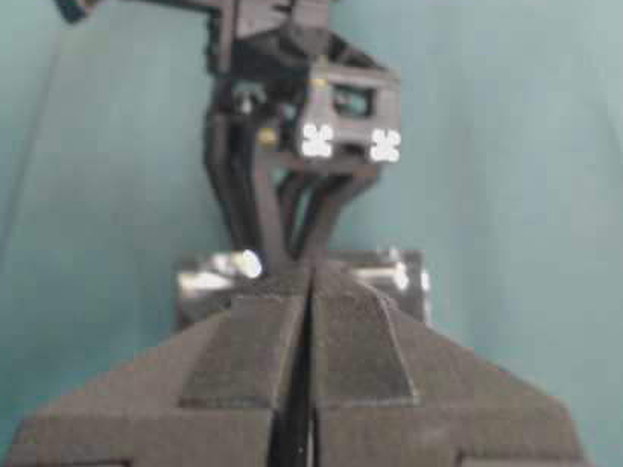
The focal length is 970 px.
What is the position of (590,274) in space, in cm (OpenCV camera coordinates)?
(12.9, 1.9, 44.5)

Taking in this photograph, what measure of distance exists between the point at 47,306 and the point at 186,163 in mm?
108

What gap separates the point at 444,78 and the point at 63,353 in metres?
0.27

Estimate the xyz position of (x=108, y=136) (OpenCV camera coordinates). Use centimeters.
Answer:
(-10.6, -5.1, 50.9)

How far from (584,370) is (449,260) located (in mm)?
81

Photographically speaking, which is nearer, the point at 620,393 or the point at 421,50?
the point at 620,393

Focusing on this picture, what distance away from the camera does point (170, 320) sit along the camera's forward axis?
1.388 feet

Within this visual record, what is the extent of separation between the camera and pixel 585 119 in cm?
52.2

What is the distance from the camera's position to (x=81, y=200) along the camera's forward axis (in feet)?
1.56

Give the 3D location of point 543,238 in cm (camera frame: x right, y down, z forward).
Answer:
(11.1, 0.2, 46.0)

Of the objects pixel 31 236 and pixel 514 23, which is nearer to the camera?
pixel 31 236

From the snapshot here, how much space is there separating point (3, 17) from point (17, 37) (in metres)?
0.02

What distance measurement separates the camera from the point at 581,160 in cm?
49.9

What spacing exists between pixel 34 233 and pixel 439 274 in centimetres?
19.1

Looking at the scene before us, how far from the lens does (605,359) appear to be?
411 millimetres

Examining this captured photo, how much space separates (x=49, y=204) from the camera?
18.62 inches

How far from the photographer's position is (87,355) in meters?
0.41

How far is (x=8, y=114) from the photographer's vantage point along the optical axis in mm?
521

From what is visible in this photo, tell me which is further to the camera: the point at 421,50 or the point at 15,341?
the point at 421,50

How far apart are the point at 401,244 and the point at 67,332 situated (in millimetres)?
157

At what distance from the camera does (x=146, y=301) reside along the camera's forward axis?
1.412ft
